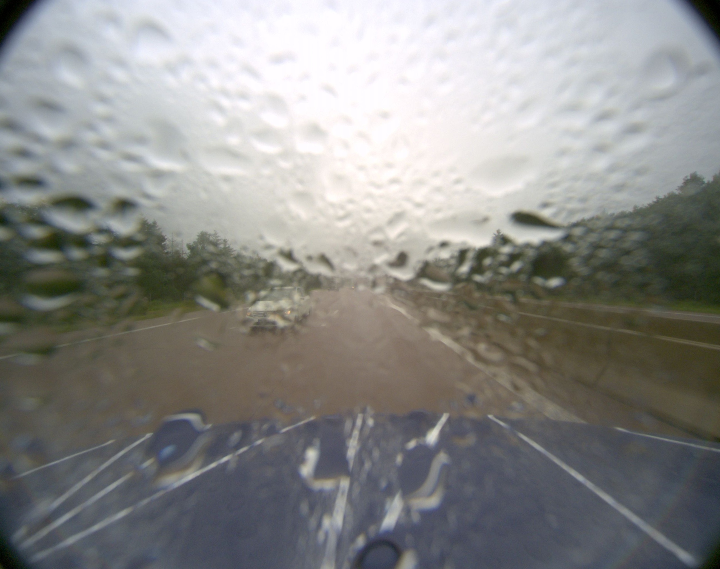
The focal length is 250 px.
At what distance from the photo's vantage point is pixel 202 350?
6.95 m

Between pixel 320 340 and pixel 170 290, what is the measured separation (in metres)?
36.7

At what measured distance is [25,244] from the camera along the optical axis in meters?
17.3

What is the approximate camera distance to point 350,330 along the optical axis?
29.3 feet

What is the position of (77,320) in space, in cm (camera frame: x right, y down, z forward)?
(-1949, 229, 1735)

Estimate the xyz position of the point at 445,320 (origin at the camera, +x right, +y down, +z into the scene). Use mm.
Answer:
(3180, 1243, 9610)

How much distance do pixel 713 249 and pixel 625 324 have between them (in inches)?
1837

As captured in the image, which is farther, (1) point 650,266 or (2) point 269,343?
(1) point 650,266

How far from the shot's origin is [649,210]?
43.5 m

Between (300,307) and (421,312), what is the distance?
6271 mm

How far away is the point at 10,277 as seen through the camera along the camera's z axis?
17.3 m

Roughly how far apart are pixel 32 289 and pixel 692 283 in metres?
68.7

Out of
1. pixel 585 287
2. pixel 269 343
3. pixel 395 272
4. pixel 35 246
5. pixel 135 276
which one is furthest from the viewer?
pixel 585 287

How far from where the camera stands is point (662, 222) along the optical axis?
36.8m

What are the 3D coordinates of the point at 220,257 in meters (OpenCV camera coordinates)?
(-22.95, -4.92, 41.22)

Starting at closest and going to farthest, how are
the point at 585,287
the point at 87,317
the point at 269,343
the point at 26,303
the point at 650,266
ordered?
1. the point at 269,343
2. the point at 26,303
3. the point at 87,317
4. the point at 650,266
5. the point at 585,287

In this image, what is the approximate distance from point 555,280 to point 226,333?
50791mm

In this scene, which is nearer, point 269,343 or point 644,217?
point 269,343

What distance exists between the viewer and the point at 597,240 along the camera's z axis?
4548 cm

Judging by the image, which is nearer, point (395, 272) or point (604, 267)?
point (395, 272)

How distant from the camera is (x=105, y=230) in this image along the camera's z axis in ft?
98.2

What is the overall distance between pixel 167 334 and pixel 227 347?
4.12 metres

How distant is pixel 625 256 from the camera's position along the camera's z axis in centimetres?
4444
